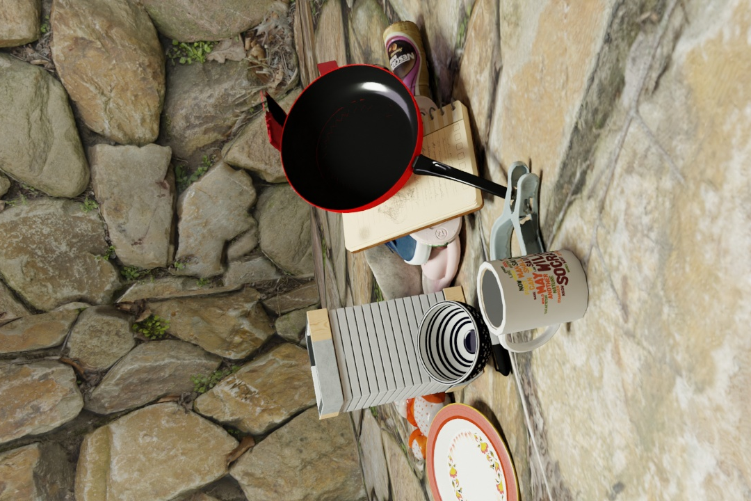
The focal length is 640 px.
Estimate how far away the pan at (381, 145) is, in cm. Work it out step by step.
Edge pixels: (264, 95), (504, 196)
True size across the line of sight ~ 34.9 cm
Size in pixels = sqrt((504 - 264)**2 + (196 - 95)**2) = 260 px
Distance = focal length * true size / size in pixels = 640 * 34.9 / 260 = 85.9 cm
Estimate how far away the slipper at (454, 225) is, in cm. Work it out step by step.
Edge pixels: (437, 108), (418, 246)
True size across the line of sight ~ 20.9 cm
Size in pixels = sqrt((437 - 418)**2 + (246 - 108)**2) = 139 px
Distance = focal length * true size / size in pixels = 640 * 20.9 / 139 = 96.2 cm
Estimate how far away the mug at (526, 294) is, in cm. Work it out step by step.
Edge pixels: (478, 299), (588, 299)
True size across the line of sight ~ 11.4 cm
Size in pixels = 588 - 478 = 110 px
Distance = focal length * true size / size in pixels = 640 * 11.4 / 110 = 66.3 cm
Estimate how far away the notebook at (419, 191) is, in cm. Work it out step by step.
Edge pixels: (418, 96), (417, 231)
True size across the line of sight ~ 19.1 cm
Size in pixels = sqrt((418 - 417)**2 + (231 - 96)**2) = 135 px
Distance = focal length * true size / size in pixels = 640 * 19.1 / 135 = 90.5 cm
